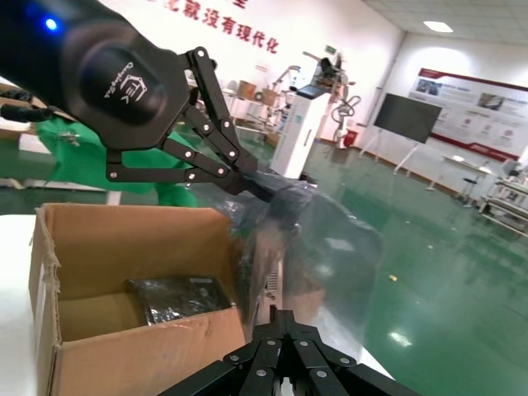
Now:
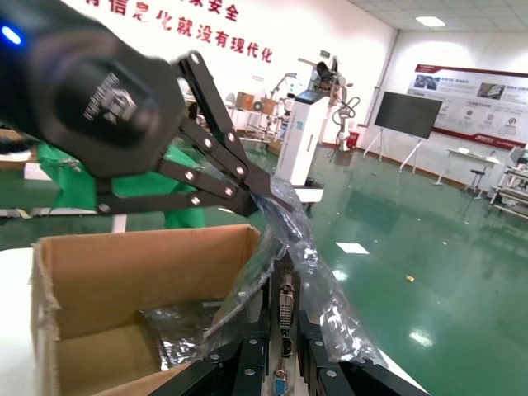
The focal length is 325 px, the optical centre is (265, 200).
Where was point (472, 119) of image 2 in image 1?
[469, 127]
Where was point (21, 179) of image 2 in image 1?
[15, 150]
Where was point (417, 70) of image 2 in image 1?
[420, 74]
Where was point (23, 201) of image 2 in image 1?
[17, 172]
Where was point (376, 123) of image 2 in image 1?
[375, 123]
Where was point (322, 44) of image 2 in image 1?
[328, 39]
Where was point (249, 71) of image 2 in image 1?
[253, 60]
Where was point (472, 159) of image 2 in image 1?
[465, 167]
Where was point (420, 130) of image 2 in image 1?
[417, 134]
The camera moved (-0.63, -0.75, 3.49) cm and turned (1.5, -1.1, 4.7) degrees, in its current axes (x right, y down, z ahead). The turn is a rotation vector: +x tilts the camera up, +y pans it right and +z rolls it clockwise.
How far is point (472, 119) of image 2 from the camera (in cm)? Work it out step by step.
Same point in image 1: (469, 127)
Lens distortion: small
Corrected for the turn = (469, 127) rotated by (-1.5, 1.1, -4.7) degrees = (470, 118)
Disparity in x = 470 - 472 = -2 px, too small to triangulate
Depth: about 627.7 cm
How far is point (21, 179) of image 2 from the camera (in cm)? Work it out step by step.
Same point in image 1: (15, 150)
Lens distortion: small
Corrected for the turn = (15, 150) rotated by (-1.5, 1.1, -4.7) degrees = (23, 179)
Disparity in x = 23 - 21 = 2 px, too small to triangulate
Depth: about 273.9 cm
